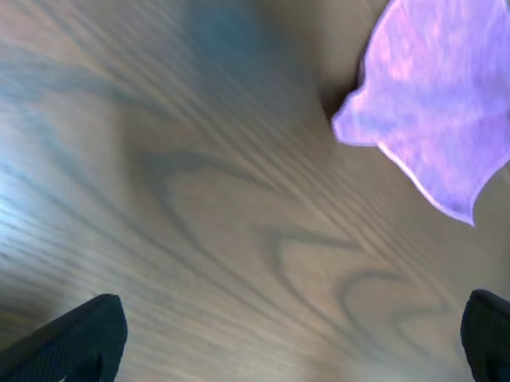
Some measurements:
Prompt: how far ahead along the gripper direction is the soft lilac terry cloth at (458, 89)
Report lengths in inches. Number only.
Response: 13.1

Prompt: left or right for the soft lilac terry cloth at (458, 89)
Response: right

